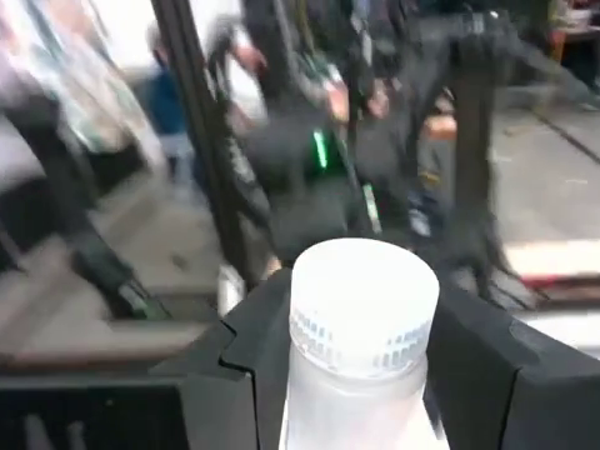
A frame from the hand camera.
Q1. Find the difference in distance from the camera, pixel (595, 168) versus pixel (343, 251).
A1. Approximately 2.58 m

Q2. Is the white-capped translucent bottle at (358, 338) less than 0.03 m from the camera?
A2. No

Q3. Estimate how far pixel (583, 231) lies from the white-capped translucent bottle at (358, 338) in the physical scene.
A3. Approximately 2.54 m

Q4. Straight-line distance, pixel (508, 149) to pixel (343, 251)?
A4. Approximately 3.65 m

